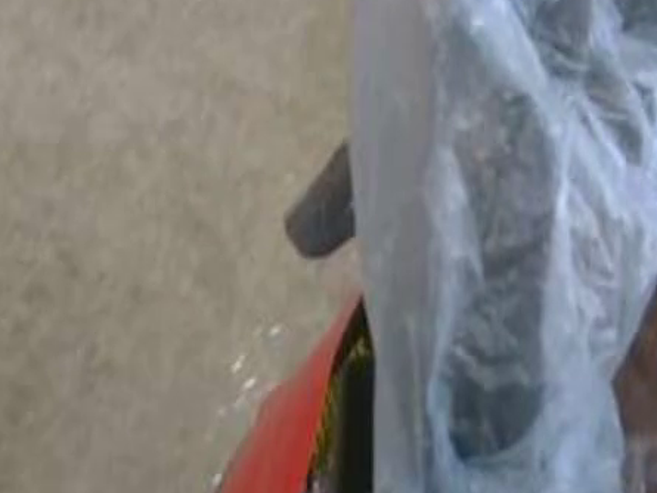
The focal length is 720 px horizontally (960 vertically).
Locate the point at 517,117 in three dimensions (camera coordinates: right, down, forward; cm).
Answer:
(2.4, -1.2, 9.2)

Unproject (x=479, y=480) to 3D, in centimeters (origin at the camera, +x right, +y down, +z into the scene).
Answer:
(1.9, 2.2, 8.9)

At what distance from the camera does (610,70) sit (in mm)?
101

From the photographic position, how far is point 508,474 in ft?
0.291

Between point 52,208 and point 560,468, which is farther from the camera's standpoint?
point 52,208

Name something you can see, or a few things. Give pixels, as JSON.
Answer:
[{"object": "red wall", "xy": [284, 464]}]

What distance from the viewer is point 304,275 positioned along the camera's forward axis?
56.4 cm

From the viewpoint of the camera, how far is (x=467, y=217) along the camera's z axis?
0.301ft

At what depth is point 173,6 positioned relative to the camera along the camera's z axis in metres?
0.630

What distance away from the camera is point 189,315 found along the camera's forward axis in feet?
1.684

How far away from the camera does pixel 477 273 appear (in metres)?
0.091

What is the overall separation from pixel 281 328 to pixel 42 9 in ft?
0.836

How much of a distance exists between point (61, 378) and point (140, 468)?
6.5 cm

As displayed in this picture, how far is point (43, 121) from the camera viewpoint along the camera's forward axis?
53.1cm

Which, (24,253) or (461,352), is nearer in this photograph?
(461,352)

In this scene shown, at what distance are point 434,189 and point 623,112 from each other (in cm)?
3.0

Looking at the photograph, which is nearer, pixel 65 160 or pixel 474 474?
pixel 474 474

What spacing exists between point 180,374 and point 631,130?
1.388 ft
